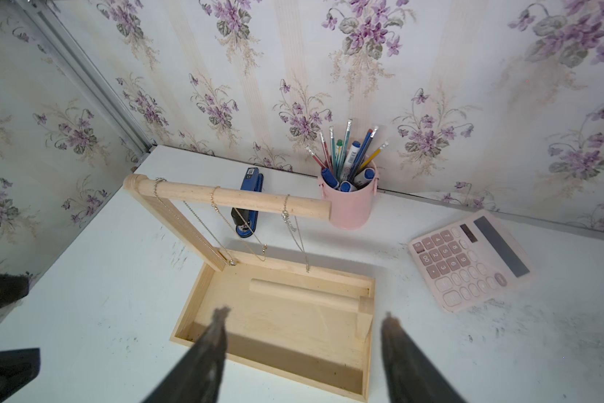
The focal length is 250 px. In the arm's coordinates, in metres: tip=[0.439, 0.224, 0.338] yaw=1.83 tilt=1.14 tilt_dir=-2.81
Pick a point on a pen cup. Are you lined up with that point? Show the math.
Pen cup: pixel (348, 204)
Where the gripper would land if lowered straight down: (332, 381)
Error right in the image ≈ 0.046 m
Error up in the image ≈ 0.226 m
Image right, in the arm's axes = (cos(yaw), sin(yaw)) = (cos(1.83), sin(1.83)) = (-0.256, 0.967)
Image up, in the arm's axes = (-sin(yaw), cos(yaw)) = (-0.967, -0.256)
Move = error right * image right + error up * image up = 0.046 * (-0.256, 0.967) + 0.226 * (-0.967, -0.256) = (-0.230, -0.013) m
Goal = tip + move = (0.439, 0.224) + (-0.230, -0.013) = (0.209, 0.211) m
Length of the move = sqrt((-0.230)^2 + (-0.013)^2) = 0.230 m
Lined up (within 0.02 m)? 0.230 >= 0.02, so no
